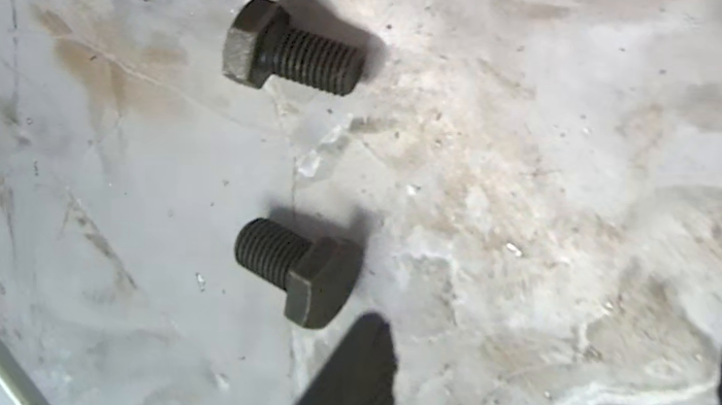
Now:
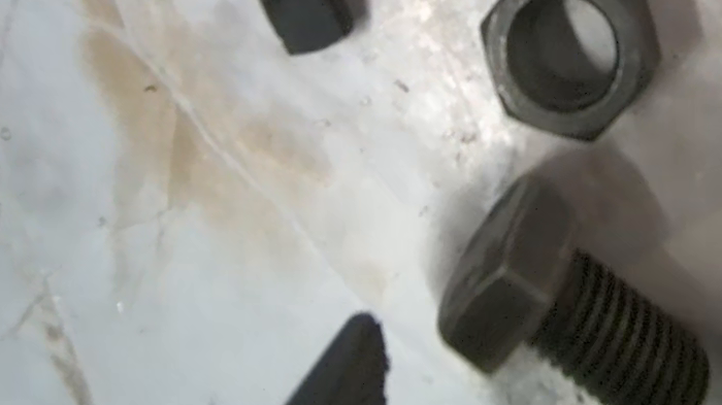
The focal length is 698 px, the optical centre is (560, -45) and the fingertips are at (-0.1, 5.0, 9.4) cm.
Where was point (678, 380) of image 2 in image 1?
[342, 61]
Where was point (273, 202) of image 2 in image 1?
[166, 86]
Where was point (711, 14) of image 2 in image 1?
out of view
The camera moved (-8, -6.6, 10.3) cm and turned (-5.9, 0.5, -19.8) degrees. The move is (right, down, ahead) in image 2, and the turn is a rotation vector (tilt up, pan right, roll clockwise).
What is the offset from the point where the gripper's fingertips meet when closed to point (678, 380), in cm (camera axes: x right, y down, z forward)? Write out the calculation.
Same point in image 1: (342, 61)
Lens distortion: small
With the camera's turn undone = (342, 61) rotated by (5.9, -0.5, 19.8) degrees = (326, -91)
Parallax in y = -91 - 380 = -471 px
Pixels from centre = -91 - (-45) = -46 px
Depth = (focal length * move down - pixels from centre * move ahead) / parallax = (698 * (-6.6) - (-46) * 10.3) / (-471) = (-4606.8 - (-473.8)) / (-471) = -4133 / (-471) = 8.8 cm
Right of the camera ≈ 1.5 cm
Down from the camera ≈ 5.0 cm
Offset = (right, down, depth) - fingertips = (1.5, 5.0, 8.8) - (-0.1, 5.0, 9.4) = (1.6, 0.0, -0.6) cm
Between the fingers? yes
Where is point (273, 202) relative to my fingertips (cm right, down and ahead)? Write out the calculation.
Same point in image 1: (166, 86)
Lens distortion: small
With the camera's turn undone = (166, 86) rotated by (5.9, -0.5, 19.8) degrees = (151, -127)
Parallax in y = -127 - 202 = -329 px
Pixels from centre = -127 - (-45) = -82 px
Depth = (focal length * move down - pixels from centre * move ahead) / parallax = (698 * (-6.6) - (-82) * 10.3) / (-329) = (-4606.8 - (-844.6)) / (-329) = -3762.2 / (-329) = 11.4 cm
Right of the camera ≈ -4.7 cm
Down from the camera ≈ 3.8 cm
Offset = (right, down, depth) - fingertips = (-4.7, 3.8, 11.4) - (-0.1, 5.0, 9.4) = (-4.6, -1.2, 2.0) cm
Between the fingers? no
